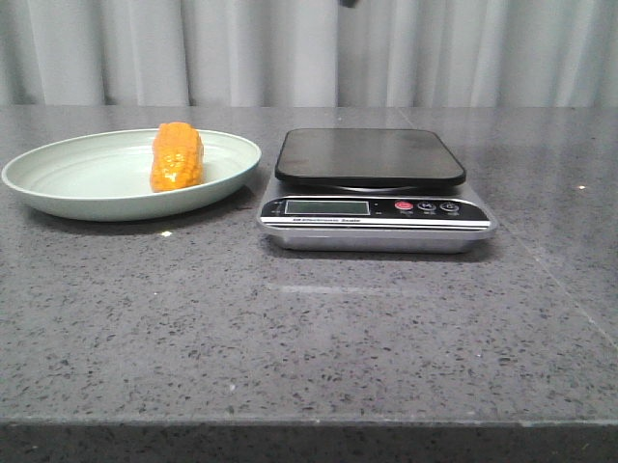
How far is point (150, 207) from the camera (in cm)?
31.0
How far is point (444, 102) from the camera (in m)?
0.81
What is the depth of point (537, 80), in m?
0.81
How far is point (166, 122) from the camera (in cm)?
77.1
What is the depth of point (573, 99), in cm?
75.5
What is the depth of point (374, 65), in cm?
80.3
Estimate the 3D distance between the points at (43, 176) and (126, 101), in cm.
45.2
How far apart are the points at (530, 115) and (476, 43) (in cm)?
16.0
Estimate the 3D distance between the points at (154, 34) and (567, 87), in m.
0.65
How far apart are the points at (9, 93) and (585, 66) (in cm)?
91.7
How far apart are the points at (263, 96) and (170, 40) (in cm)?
16.6
